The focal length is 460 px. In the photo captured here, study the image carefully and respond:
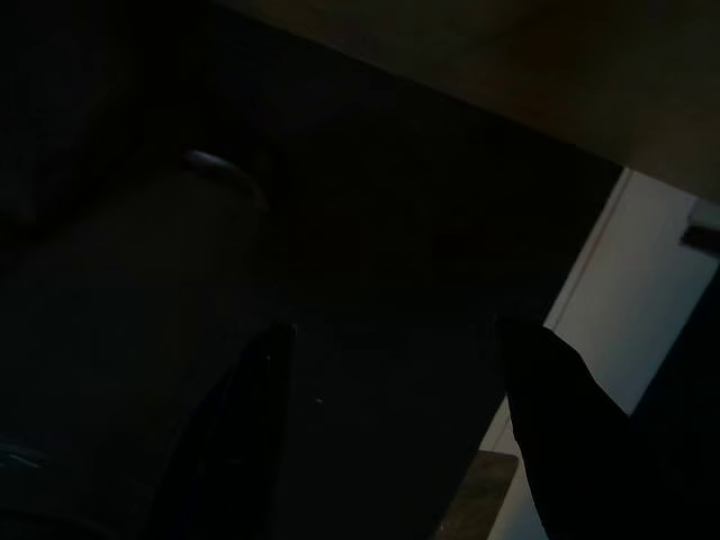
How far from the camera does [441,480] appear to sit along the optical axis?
82.2 centimetres

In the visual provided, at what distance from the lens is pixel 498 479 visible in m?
0.844

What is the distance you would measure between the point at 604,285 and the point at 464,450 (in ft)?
1.230

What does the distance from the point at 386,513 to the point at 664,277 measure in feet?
2.091

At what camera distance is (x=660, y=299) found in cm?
75.7

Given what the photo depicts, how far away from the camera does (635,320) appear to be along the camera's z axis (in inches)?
30.07

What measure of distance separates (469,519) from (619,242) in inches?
22.94

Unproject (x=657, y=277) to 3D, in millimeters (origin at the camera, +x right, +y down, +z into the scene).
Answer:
(494, 31, 742)

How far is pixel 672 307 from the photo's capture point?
76.5cm

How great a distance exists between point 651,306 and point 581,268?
0.531 feet

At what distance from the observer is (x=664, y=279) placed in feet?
2.445

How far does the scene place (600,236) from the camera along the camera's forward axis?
703 millimetres

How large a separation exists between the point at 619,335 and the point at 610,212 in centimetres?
22.6

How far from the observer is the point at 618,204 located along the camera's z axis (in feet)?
2.261

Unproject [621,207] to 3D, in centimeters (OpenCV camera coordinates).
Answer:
(40.3, -7.9, 69.1)

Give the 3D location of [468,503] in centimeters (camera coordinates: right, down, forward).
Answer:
(20.8, 46.4, 85.0)

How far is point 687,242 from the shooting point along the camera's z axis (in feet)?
2.387
